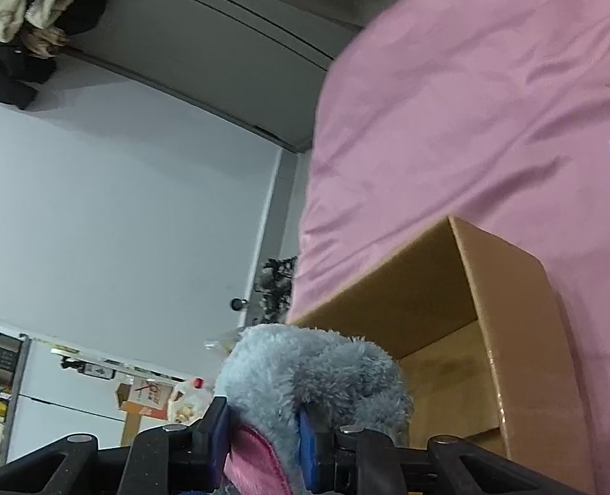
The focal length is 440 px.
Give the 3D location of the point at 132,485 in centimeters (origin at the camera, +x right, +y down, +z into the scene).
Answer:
(-2.9, 4.1, 6.3)

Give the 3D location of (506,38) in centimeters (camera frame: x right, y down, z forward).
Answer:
(16.1, -16.9, 29.3)

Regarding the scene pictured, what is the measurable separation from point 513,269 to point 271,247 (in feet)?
4.376

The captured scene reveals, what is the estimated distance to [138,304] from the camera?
1.234 meters

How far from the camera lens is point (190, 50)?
1.227 metres

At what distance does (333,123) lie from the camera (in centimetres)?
49.0

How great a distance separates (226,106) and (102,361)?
99.1 centimetres

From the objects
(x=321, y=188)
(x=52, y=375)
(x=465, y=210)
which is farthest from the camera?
(x=52, y=375)

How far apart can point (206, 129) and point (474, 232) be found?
1427 mm

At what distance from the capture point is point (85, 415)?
203.8 cm

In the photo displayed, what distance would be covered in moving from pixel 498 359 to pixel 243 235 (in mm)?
1364

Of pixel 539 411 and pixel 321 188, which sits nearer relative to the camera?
pixel 539 411

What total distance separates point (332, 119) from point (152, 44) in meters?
0.996

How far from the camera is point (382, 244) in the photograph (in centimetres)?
34.9

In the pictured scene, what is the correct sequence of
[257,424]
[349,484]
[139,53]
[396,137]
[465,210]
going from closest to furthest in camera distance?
[349,484]
[257,424]
[465,210]
[396,137]
[139,53]

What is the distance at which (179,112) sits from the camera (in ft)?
4.708

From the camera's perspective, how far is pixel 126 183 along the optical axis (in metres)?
1.284

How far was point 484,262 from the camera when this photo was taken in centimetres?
16.7

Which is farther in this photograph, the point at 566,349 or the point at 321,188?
the point at 321,188

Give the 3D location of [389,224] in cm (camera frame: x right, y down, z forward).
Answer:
(6.8, -2.0, 35.1)

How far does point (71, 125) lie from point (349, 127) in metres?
1.113

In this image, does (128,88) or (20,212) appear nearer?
(20,212)

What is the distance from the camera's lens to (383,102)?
412 mm
